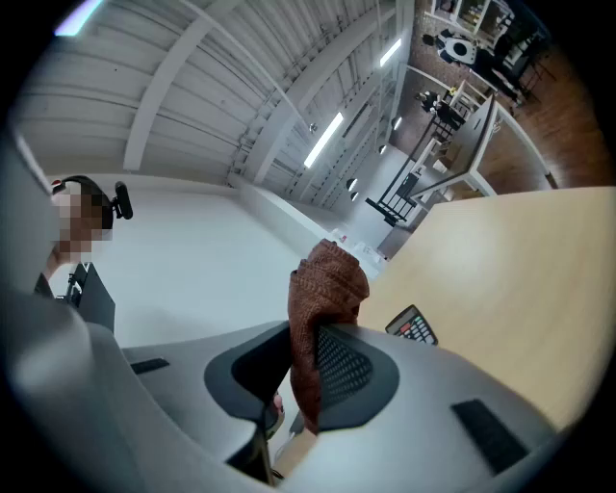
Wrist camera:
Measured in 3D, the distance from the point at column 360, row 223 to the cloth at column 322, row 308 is 4.8 m.
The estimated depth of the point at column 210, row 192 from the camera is 1.5 m.
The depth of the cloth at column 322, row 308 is 0.1 m.
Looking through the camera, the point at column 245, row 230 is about 1.4 m away.
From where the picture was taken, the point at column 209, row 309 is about 0.5 m away.
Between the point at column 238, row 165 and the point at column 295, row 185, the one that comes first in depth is the point at column 238, row 165.
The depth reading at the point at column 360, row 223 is 4.5 m.
